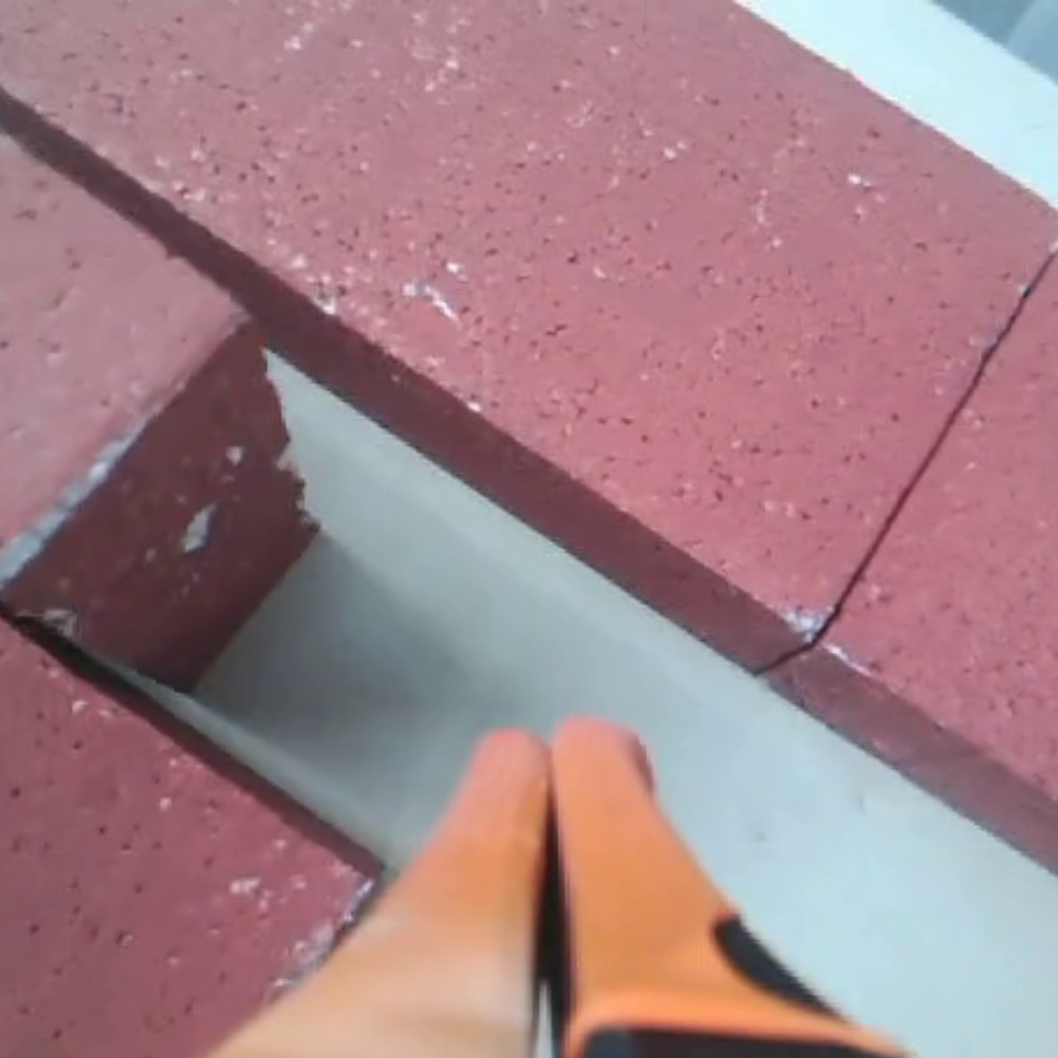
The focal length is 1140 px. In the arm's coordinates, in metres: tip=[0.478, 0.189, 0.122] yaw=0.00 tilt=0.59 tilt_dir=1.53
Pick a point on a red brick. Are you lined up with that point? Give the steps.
Red brick: at (635, 261)
Going straight down, the gripper lands at: (529, 798)
Offset right in the picture ≈ 0.019 m
Offset up in the picture ≈ 0.110 m
Picture right, in the arm's axes = (cos(yaw), sin(yaw)) = (cos(0.00), sin(0.00)) = (1.000, 0.000)
Picture up, in the arm's axes = (-sin(yaw), cos(yaw)) = (0.000, 1.000)
Move = offset right × picture right + offset up × picture up = 0.019 × (1.000, 0.000) + 0.110 × (0.000, 1.000) = (0.019, 0.110) m
Goal = tip + move = (0.478, 0.189) + (0.019, 0.110) = (0.497, 0.299) m
Length of the move = √(0.019² + 0.110²) = 0.112 m
Lined up (within 0.02 m)? 0.112 ≥ 0.02, so no
